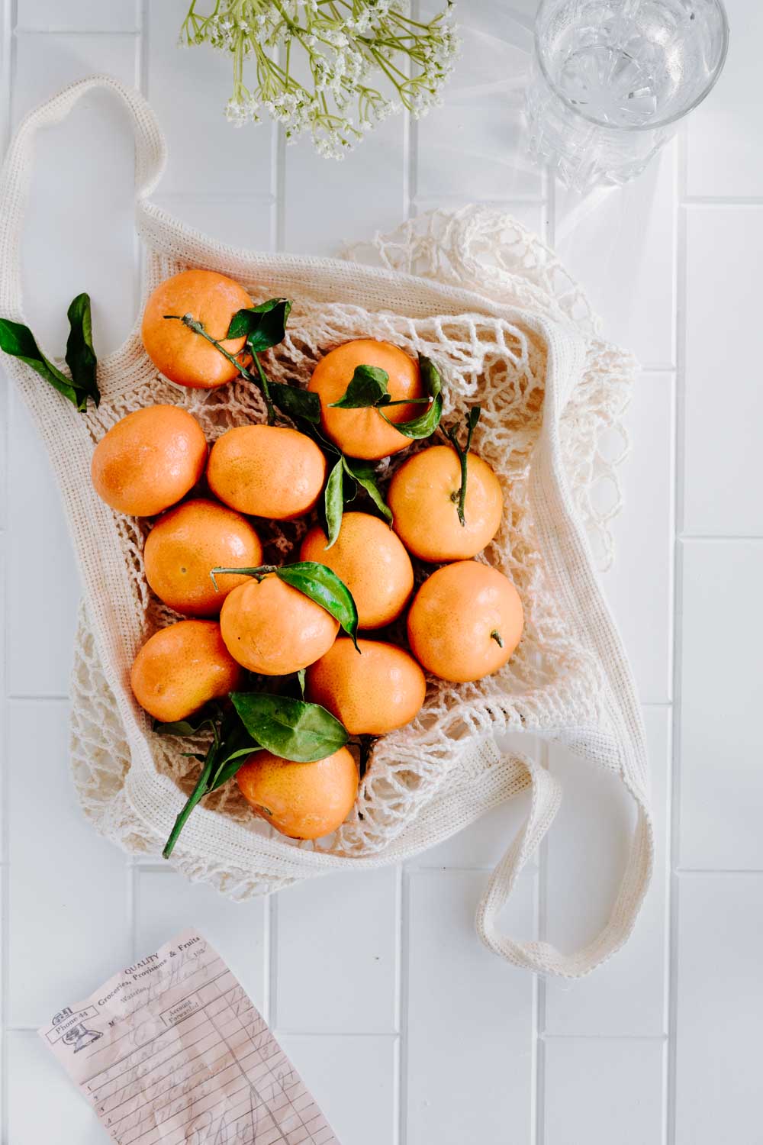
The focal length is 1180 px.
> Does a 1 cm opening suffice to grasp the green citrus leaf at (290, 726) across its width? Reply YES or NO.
NO
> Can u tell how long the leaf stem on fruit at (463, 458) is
6.5 cm
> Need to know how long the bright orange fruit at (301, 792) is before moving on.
6.4 cm
